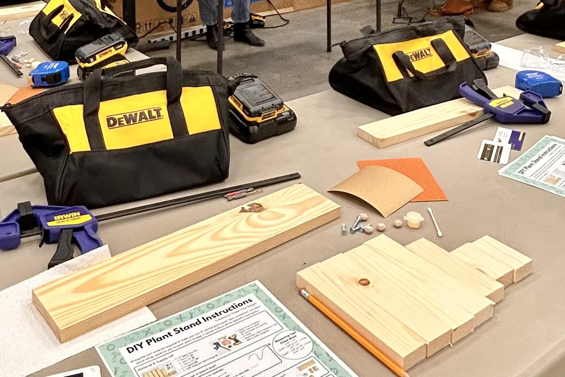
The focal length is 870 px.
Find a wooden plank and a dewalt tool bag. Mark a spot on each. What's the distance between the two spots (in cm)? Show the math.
Wooden plank: at (179, 259), depth ≈ 95.9 cm
Dewalt tool bag: at (126, 132), depth ≈ 113.8 cm
Difference in the image plane ≈ 15.4 cm
Depth difference = 113.8 - 95.9 = 17.9 cm
Distance = √(difference in the image plane² + depth difference²) = √(15.4² + 17.9²) = 23.6 cm
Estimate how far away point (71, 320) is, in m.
0.87
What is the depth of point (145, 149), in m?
1.14
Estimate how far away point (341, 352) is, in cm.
84.1
